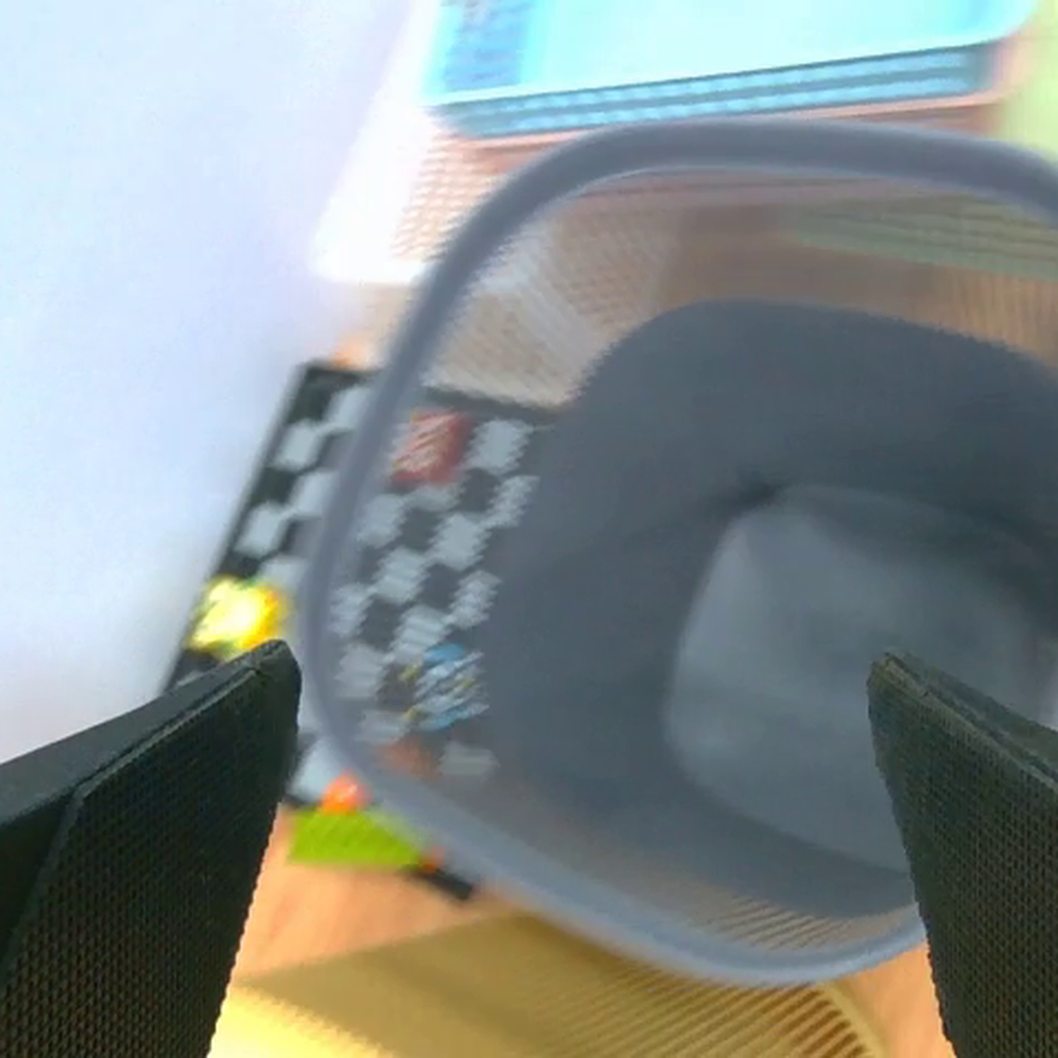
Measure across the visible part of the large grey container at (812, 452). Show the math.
Actual size ≈ 24.8 cm
Opposite edges: (576, 927), (895, 131)
Size in pixels = √((895 − 576)² + (927 − 131)²) = 858 px
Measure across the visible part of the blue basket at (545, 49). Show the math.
Actual size ≈ 28.0 cm
Opposite edges: (428, 69), (992, 69)
Size in pixels = 992 − 428 = 564 px
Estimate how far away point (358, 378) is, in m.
0.743
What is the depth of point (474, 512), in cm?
39.9
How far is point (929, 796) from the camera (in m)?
0.122
